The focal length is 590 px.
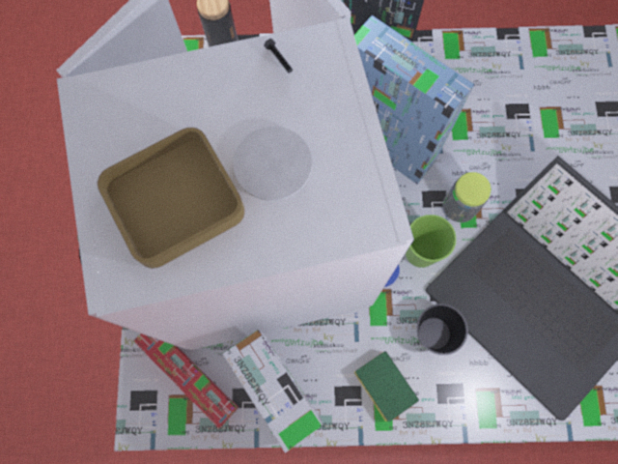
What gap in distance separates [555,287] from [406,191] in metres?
0.327

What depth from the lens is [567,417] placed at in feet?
3.371

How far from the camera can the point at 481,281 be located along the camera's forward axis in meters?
1.092

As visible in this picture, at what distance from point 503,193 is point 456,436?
0.463 m

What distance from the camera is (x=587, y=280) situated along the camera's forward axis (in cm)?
107.3

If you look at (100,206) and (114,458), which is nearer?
(100,206)

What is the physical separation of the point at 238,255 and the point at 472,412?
62.2 cm

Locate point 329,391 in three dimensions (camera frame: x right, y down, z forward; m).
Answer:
(0.037, 0.285, 1.054)

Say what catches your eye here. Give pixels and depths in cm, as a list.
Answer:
- bolt (277, 54): 68.3 cm

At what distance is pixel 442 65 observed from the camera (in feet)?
2.882

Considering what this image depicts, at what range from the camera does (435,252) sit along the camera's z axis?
3.659ft

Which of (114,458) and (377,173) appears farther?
(114,458)

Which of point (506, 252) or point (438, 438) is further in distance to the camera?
point (506, 252)

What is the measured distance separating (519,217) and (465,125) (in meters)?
0.221

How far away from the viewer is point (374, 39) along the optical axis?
2.925ft

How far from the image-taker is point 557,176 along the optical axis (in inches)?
38.10

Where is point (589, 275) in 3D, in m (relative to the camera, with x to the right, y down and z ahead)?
(0.504, 0.079, 1.061)

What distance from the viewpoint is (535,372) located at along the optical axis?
3.436 feet
